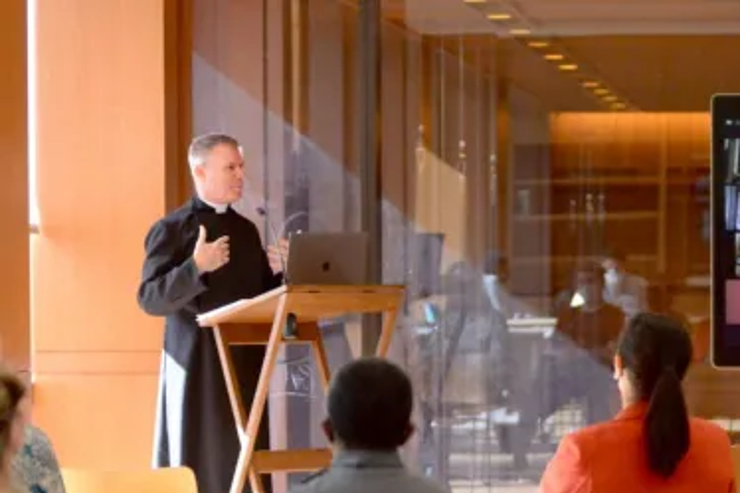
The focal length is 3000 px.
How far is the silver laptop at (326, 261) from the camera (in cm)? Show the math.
Opposite edges: (286, 259), (368, 259)
Real size ≈ 26.5 cm
Size in the image = 368 − 286 = 82 px
Distance = focal length × real size ÷ size in the image = 3000 × 26.5 ÷ 82 = 969.5 cm
